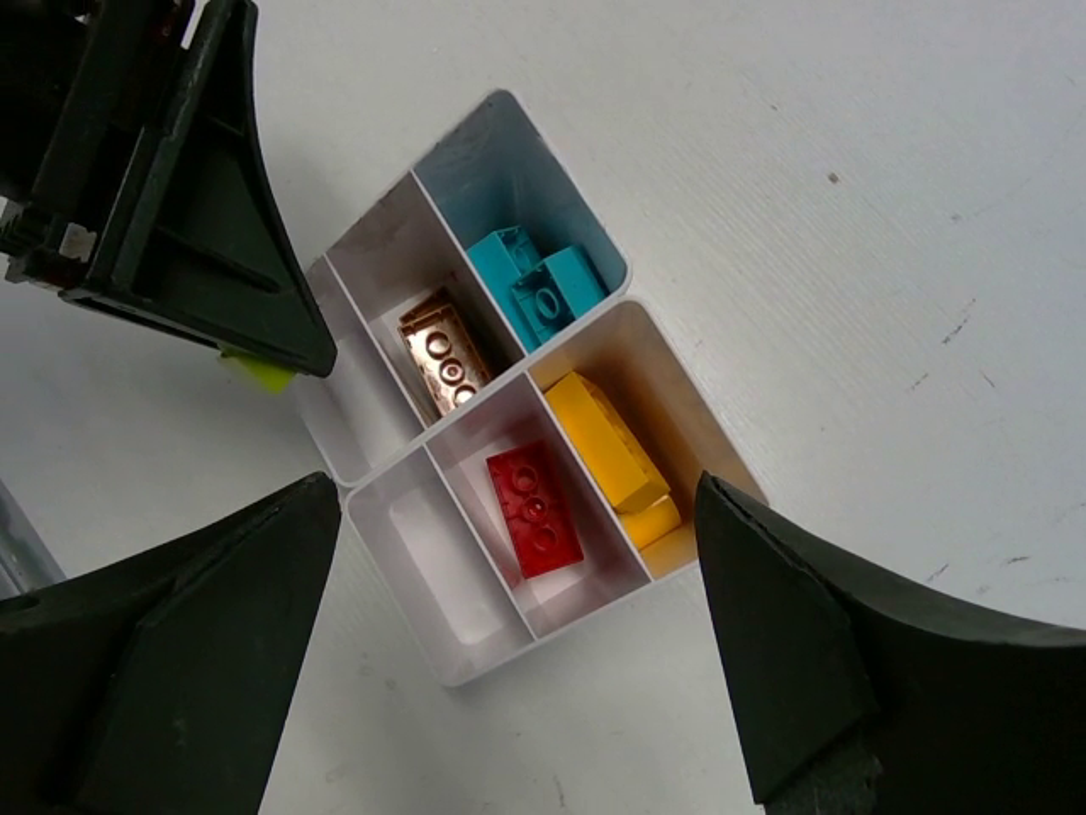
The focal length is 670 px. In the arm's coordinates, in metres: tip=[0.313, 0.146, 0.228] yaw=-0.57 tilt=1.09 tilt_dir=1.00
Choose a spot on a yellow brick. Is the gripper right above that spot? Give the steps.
Yellow brick: pixel (620, 466)
Spot straight below the gripper: (532, 525)
Gap right in the picture ≈ 0.038 m
Gap up in the picture ≈ 0.022 m
Picture right, in the arm's axes = (cos(yaw), sin(yaw)) = (cos(-0.57), sin(-0.57)) = (0.842, -0.540)
Picture up, in the arm's axes = (-sin(yaw), cos(yaw)) = (0.540, 0.842)
Move = gap right * picture right + gap up * picture up = 0.038 * (0.842, -0.540) + 0.022 * (0.540, 0.842) = (0.044, -0.002) m
Goal = tip + move = (0.313, 0.146) + (0.044, -0.002) = (0.357, 0.144) m
Length of the move = sqrt(0.044^2 + (-0.002)^2) = 0.044 m
Lined up (within 0.02 m)? 0.044 >= 0.02, so no
